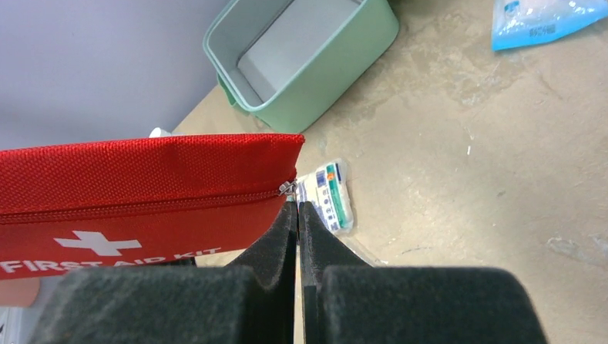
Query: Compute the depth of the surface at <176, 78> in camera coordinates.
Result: About 64 cm.
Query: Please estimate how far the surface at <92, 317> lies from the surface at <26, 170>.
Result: About 11 cm.
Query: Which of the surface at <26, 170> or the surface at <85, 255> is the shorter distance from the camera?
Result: The surface at <26, 170>.
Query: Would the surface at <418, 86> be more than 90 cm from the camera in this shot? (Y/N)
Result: N.
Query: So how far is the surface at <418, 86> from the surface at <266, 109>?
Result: About 18 cm.
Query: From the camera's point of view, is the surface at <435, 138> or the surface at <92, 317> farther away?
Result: The surface at <435, 138>.
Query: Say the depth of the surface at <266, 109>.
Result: About 41 cm.
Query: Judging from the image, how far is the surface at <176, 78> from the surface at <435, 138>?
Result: About 50 cm.
